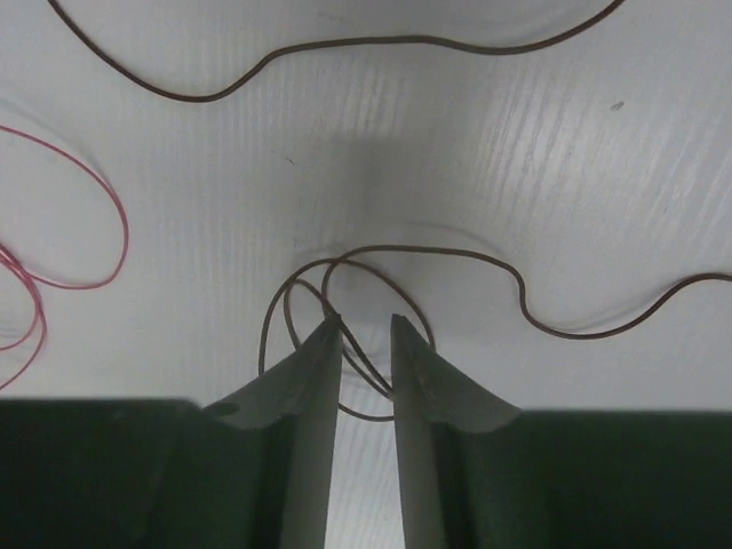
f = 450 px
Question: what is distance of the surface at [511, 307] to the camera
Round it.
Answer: 7 inches.

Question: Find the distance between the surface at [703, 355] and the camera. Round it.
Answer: 7 inches.

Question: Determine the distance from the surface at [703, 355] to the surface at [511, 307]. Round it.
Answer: 3 inches.

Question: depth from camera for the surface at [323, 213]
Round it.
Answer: 6 inches.

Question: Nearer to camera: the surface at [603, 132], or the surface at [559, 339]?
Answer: The surface at [603, 132].

